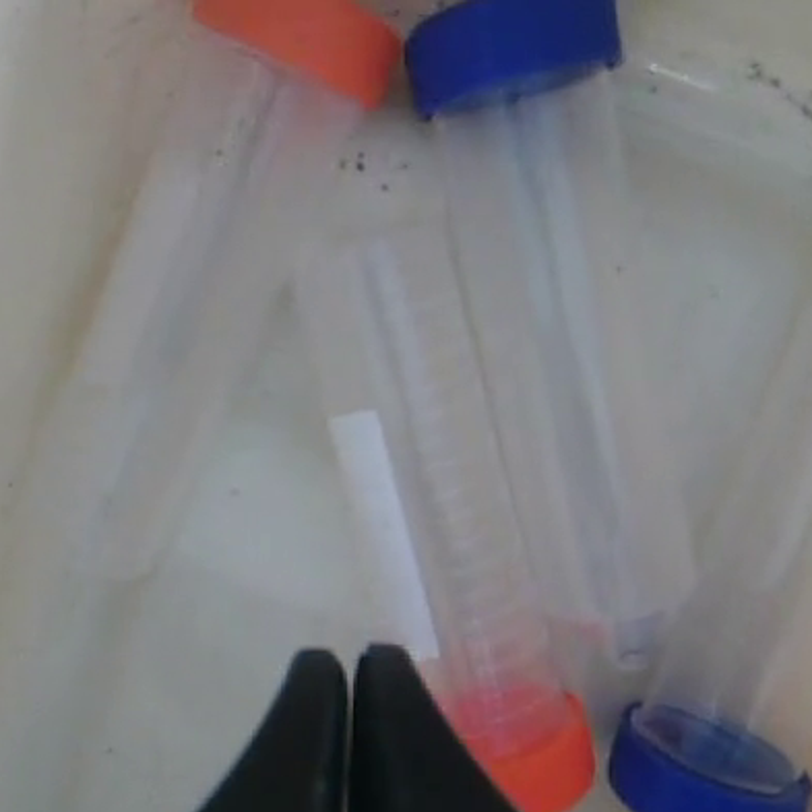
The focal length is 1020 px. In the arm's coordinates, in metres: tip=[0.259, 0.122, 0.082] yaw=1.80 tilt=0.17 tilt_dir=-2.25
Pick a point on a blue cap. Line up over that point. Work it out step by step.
Blue cap: at (476, 52)
Going straight down, the gripper lands at: (390, 530)
Offset right in the picture ≈ 0.012 m
Offset up in the picture ≈ 0.085 m
Picture right, in the arm's axes = (cos(yaw), sin(yaw)) = (cos(1.80), sin(1.80)) = (-0.227, 0.974)
Picture up, in the arm's axes = (-sin(yaw), cos(yaw)) = (-0.974, -0.227)
Move = offset right · picture right + offset up · picture up = 0.012 · (-0.227, 0.974) + 0.085 · (-0.974, -0.227) = (-0.086, -0.008) m
Goal = tip + move = (0.259, 0.122) + (-0.086, -0.008) = (0.173, 0.114) m
Distance to move = √((-0.086)² + (-0.008)²) = 0.086 m
Lined up to begin with (within 0.02 m)? 0.086 ≥ 0.02, so no
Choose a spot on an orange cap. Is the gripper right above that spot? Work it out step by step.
Orange cap: at (329, 40)
Going straight down, the gripper lands at: (390, 530)
Offset right in the picture ≈ -0.011 m
Offset up in the picture ≈ 0.086 m
Picture right, in the arm's axes = (cos(yaw), sin(yaw)) = (cos(1.80), sin(1.80)) = (-0.227, 0.974)
Picture up, in the arm's axes = (-sin(yaw), cos(yaw)) = (-0.974, -0.227)
Move = offset right · picture right + offset up · picture up = -0.011 · (-0.227, 0.974) + 0.086 · (-0.974, -0.227) = (-0.081, -0.030) m
Goal = tip + move = (0.259, 0.122) + (-0.081, -0.030) = (0.178, 0.092) m
Distance to move = √((-0.081)² + (-0.030)²) = 0.086 m
Lined up (within 0.02 m)? 0.086 ≥ 0.02, so no
